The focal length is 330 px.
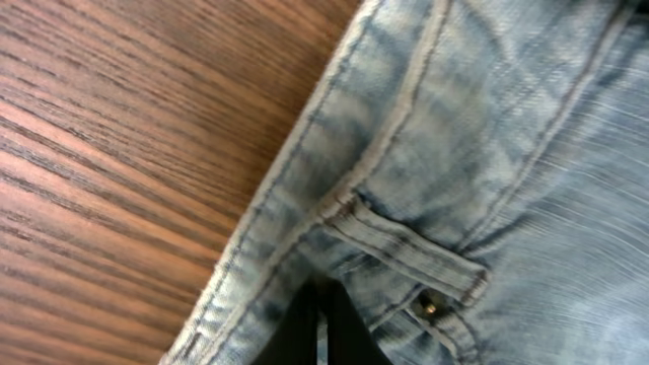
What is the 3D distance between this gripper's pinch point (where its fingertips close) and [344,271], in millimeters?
10

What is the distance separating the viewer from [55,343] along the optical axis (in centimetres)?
9.2

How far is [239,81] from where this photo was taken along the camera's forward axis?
2.93 inches

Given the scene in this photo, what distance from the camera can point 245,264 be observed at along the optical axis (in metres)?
0.094

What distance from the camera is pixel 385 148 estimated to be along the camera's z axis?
0.286 ft

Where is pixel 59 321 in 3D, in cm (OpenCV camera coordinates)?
(-7.3, 3.8, 9.0)

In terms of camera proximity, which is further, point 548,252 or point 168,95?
point 548,252

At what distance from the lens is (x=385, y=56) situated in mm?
78

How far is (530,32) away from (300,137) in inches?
2.49

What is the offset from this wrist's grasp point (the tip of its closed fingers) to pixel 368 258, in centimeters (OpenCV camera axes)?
(1.4, -1.1, 0.3)

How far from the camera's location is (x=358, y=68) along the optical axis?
0.078 m

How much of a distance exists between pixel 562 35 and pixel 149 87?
0.333 feet

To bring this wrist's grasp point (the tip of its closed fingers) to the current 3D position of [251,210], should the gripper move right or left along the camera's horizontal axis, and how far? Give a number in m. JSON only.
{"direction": "left", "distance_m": 0.019}

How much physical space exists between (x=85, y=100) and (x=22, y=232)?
37 millimetres

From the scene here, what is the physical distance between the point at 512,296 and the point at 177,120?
0.127m

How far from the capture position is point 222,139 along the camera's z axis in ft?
0.260

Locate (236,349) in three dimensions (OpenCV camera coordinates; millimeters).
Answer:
(-28, 53, 104)

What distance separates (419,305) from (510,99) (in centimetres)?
7.1

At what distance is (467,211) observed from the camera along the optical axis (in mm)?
99

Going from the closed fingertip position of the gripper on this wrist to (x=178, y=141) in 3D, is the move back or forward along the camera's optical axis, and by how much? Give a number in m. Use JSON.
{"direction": "back", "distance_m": 0.018}

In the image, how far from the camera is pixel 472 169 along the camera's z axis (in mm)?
94

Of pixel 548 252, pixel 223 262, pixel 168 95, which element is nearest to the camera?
pixel 168 95

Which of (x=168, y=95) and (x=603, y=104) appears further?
(x=603, y=104)

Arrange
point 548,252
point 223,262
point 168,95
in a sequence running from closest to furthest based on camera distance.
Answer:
point 168,95
point 223,262
point 548,252

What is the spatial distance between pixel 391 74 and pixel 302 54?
0.073 ft

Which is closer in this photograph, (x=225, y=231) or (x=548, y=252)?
(x=225, y=231)

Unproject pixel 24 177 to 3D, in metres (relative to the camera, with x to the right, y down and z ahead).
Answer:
(-0.068, -0.001, 0.073)
